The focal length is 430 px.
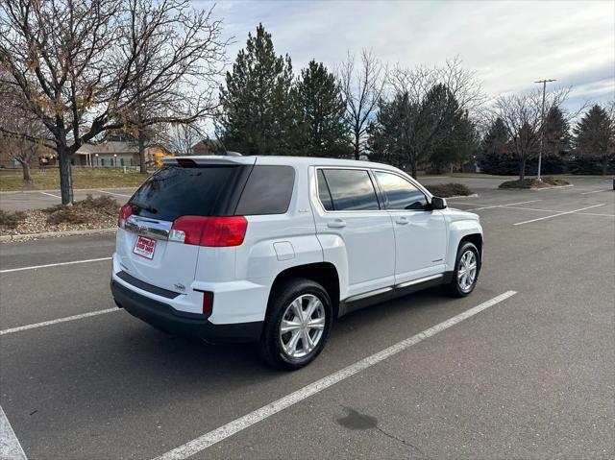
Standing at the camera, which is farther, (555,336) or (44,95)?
(44,95)

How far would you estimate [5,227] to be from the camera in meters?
10.2

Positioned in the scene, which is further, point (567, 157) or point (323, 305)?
point (567, 157)

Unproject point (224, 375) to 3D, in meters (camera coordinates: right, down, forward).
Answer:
(-0.68, 1.20, 3.49)

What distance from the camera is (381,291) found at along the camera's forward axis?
4246 millimetres

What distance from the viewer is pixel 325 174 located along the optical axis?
387cm

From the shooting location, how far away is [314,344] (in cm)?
372

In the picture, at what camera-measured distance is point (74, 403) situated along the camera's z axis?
3057 millimetres

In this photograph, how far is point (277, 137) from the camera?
89.9 ft

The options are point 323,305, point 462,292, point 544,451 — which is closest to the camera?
point 544,451

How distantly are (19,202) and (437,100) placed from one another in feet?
71.2

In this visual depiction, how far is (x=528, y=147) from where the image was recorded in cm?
2972

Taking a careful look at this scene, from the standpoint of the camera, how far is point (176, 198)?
11.2 feet

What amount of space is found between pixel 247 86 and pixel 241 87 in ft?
1.24

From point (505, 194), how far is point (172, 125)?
21330 millimetres

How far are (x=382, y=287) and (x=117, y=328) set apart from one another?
278cm

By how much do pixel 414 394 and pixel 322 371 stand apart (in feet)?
2.56

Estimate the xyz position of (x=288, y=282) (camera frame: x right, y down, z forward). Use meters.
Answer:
(-0.15, 0.43, 3.47)

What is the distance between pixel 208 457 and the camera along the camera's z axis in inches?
99.1

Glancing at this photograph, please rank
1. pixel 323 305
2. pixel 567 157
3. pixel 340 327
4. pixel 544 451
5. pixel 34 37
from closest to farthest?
pixel 544 451
pixel 323 305
pixel 340 327
pixel 34 37
pixel 567 157

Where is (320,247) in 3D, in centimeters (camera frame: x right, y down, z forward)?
(11, 14, 356)

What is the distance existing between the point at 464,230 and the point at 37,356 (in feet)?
15.7

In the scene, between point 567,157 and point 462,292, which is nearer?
point 462,292
